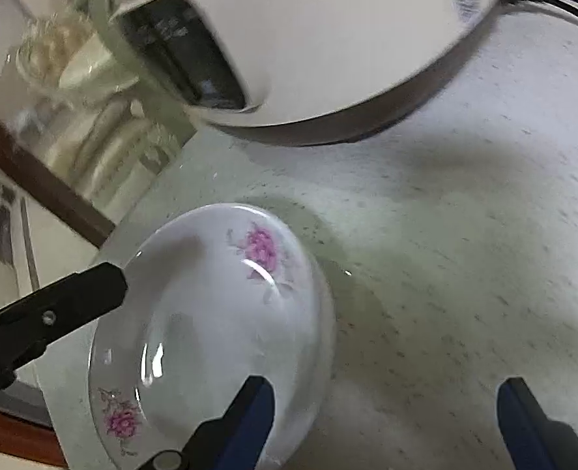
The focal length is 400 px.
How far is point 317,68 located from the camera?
0.203 meters

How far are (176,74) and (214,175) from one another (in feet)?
0.281

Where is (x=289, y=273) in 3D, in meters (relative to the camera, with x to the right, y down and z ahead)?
(0.000, 0.017, 0.186)

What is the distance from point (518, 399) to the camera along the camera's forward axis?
0.084 m

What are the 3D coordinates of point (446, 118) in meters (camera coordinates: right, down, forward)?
(0.093, -0.074, 0.228)

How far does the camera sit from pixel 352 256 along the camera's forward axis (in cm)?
20.4

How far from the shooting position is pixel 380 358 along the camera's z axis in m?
0.169

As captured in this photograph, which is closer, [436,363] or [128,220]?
[436,363]

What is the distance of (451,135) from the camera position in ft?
0.718

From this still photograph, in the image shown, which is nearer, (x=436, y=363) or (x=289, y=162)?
(x=436, y=363)

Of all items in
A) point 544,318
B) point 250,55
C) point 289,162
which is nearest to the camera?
point 544,318

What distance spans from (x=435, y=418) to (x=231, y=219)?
0.464 ft

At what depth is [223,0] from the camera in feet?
0.576

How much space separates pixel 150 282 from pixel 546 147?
0.240 m

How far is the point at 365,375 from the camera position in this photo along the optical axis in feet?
0.550

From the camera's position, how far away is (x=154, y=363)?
222 mm

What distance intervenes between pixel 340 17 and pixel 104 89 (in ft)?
4.476

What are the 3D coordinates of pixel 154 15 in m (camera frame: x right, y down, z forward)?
(-0.086, -0.128, 0.203)

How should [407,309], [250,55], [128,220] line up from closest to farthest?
[407,309] < [250,55] < [128,220]

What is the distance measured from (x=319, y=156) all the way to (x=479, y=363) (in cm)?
16.5

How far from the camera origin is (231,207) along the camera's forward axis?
0.213m

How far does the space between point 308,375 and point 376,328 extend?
44 mm

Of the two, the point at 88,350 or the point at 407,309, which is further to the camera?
the point at 88,350
